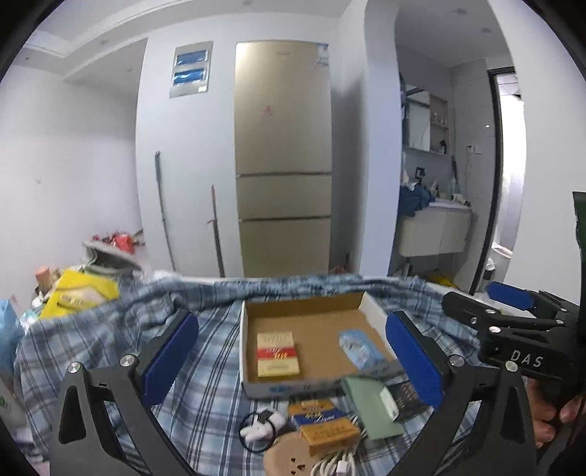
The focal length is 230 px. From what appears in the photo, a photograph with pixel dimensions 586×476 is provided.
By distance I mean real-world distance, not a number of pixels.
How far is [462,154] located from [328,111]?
60.50 inches

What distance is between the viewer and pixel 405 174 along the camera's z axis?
1.329 m

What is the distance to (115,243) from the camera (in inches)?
86.73

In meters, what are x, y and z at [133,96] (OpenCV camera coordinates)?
(-2.495, -2.352, 2.247)

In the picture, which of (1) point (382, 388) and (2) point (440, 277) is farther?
(2) point (440, 277)

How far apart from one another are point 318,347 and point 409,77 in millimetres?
2229

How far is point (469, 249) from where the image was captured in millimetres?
1655

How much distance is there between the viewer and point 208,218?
1.680 m

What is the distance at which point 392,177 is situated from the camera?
130.1cm

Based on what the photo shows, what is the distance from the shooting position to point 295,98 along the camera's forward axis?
101.7cm

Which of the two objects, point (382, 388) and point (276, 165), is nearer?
point (382, 388)

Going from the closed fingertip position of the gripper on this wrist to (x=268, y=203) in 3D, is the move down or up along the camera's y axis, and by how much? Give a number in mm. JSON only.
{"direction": "up", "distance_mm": 273}

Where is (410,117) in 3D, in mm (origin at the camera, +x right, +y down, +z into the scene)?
(1020, -1121, 1518)

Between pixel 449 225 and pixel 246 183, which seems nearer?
pixel 246 183

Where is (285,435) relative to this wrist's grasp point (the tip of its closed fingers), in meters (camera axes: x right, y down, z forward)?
(-0.008, 0.173, 0.053)

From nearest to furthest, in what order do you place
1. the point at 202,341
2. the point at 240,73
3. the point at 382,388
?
the point at 382,388 → the point at 202,341 → the point at 240,73

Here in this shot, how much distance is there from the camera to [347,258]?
5.659 ft

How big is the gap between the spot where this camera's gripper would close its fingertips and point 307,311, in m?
0.308

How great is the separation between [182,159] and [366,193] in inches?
53.91

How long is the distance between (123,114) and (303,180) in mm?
3231

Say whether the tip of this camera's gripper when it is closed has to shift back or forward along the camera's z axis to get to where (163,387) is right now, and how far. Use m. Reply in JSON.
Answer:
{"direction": "back", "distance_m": 0.066}

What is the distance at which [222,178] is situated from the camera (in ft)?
5.224

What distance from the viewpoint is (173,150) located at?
4.791ft

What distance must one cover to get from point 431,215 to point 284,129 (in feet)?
3.826

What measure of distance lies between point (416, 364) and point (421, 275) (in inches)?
93.81

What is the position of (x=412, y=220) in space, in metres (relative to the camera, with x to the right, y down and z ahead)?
(0.831, -0.187, 1.407)

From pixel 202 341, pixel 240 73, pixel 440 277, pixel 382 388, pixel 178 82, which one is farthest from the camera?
pixel 440 277
